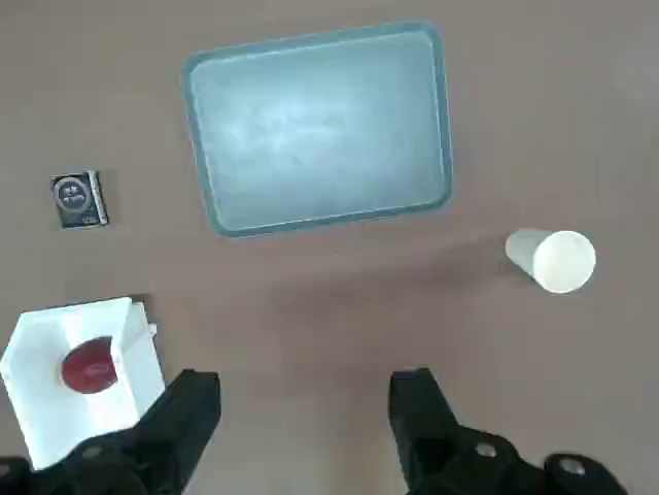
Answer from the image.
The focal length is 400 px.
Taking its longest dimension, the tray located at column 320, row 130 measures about 0.358 m.
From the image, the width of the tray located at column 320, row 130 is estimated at 0.253 m.
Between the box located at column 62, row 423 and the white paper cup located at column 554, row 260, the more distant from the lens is the box.
